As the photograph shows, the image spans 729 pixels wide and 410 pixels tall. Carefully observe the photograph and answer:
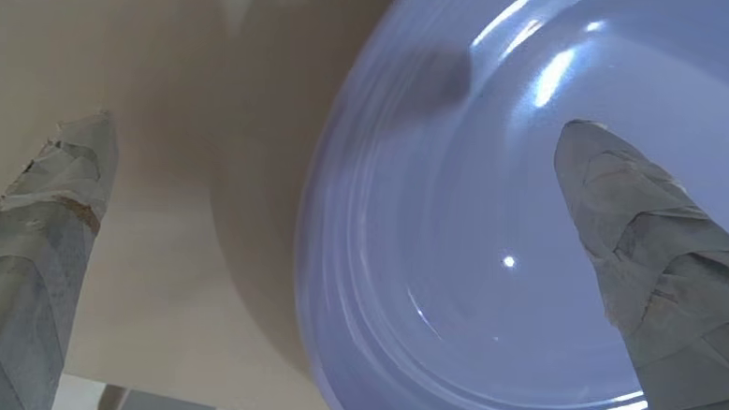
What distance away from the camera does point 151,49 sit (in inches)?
5.03

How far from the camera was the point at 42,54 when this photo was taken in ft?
0.396

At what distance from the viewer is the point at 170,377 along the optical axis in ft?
0.585

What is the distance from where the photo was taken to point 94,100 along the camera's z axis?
0.129 m

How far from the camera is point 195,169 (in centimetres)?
14.6

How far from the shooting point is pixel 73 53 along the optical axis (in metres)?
0.122

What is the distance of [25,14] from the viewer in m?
0.116

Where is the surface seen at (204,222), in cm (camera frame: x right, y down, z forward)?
(-4.1, 0.4, 15.4)

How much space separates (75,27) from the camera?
0.120 meters

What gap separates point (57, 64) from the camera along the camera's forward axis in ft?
0.402
